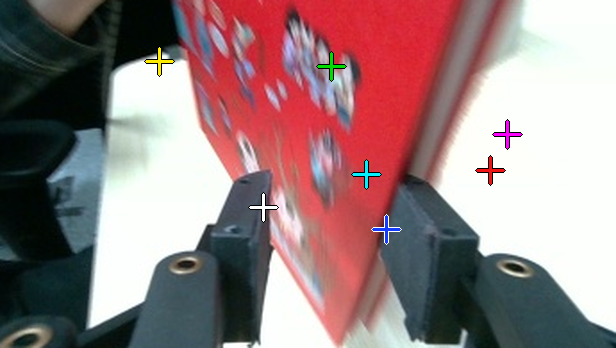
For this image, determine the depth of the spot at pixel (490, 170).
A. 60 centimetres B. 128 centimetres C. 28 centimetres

C.

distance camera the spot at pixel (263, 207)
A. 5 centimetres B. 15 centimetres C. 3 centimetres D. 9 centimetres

D.

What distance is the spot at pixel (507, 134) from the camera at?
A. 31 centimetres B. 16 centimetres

A.

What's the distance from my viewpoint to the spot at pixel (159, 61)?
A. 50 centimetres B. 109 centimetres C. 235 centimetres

A.

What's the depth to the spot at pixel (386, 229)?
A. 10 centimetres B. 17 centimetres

A.

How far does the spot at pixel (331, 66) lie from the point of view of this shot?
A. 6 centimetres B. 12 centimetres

B.

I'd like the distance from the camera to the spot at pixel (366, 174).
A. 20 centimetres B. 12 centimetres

B.

